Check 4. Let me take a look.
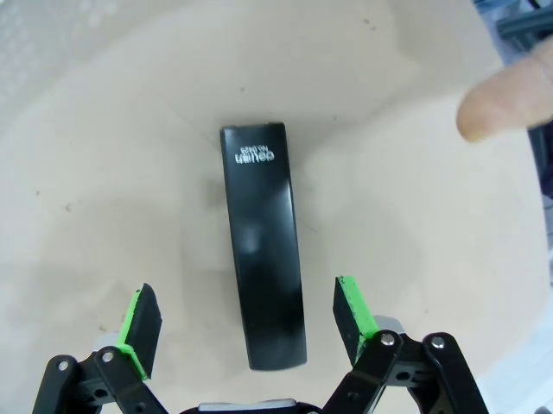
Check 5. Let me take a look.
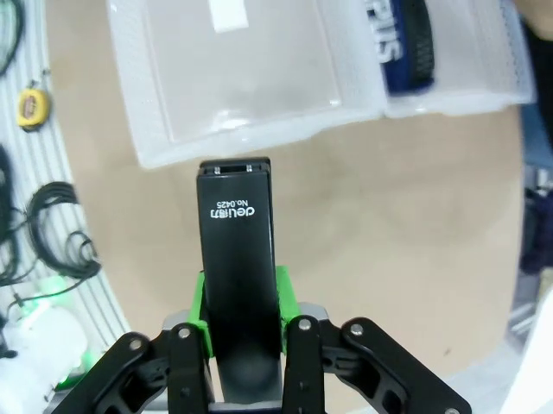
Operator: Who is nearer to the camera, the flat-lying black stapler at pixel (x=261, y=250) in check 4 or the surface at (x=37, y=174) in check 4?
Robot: flat-lying black stapler at pixel (x=261, y=250) in check 4
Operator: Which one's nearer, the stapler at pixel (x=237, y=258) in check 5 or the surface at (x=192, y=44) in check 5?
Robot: stapler at pixel (x=237, y=258) in check 5
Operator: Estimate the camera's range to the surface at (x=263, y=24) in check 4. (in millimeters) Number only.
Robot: 150
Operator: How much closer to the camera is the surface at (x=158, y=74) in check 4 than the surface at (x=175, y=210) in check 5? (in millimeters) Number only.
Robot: 185
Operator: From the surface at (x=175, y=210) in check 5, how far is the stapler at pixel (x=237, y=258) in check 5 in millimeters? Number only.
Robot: 240
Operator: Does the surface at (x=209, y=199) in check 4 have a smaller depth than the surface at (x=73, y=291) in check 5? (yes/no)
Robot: Yes
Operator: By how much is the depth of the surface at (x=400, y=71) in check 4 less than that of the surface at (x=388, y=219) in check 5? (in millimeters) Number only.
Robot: 198
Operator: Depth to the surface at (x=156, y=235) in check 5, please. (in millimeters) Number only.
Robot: 341
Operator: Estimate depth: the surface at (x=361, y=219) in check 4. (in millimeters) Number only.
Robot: 178
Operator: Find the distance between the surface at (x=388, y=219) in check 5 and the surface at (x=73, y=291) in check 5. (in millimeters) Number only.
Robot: 554
